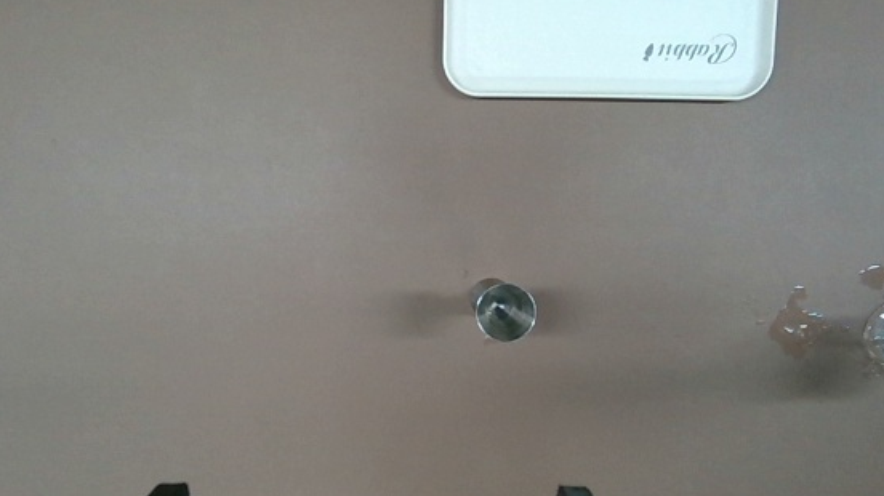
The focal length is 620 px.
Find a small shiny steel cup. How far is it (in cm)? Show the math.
Location: (505, 306)
Opposite edges: (476, 318), (532, 299)
Apparent size = sqrt((532 - 476)**2 + (318 - 299)**2) = 59 px
True size ~ 4.8 cm
Distance = focal length * true size / apparent size = 620 * 4.8 / 59 = 50.4 cm
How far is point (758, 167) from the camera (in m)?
0.593
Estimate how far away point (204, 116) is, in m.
0.599
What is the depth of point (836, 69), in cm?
58.3
